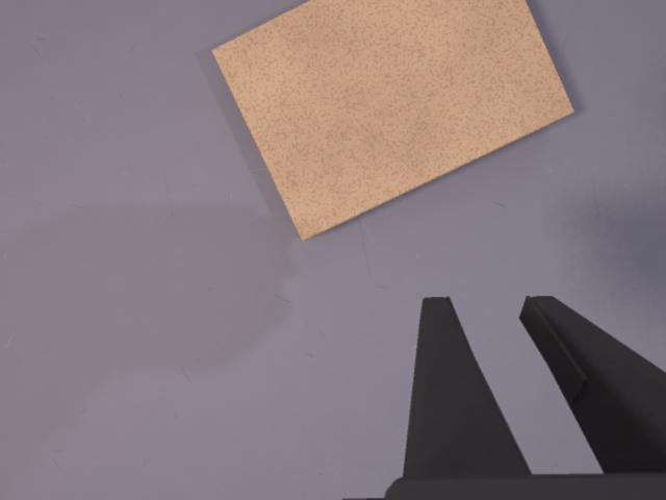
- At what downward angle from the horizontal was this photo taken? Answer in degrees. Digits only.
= 87
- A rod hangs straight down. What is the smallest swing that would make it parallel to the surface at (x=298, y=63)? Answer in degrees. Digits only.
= 90
